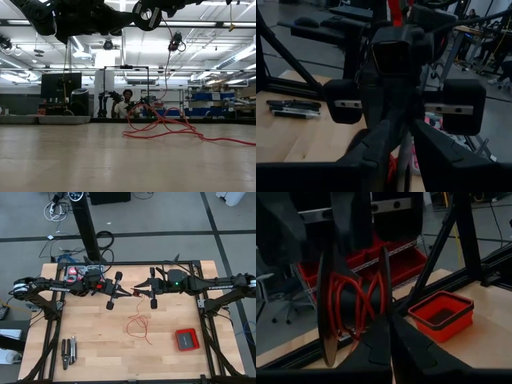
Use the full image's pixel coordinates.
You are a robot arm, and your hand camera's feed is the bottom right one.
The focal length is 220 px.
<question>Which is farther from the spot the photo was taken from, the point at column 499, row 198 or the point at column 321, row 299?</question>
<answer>The point at column 499, row 198 is further away.</answer>
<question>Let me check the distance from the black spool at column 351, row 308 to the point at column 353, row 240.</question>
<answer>About 4.0 cm.</answer>
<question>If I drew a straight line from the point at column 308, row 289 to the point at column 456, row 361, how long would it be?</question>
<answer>Around 189.7 cm.</answer>
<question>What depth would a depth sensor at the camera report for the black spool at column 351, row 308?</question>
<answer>Depth: 12.8 cm.</answer>
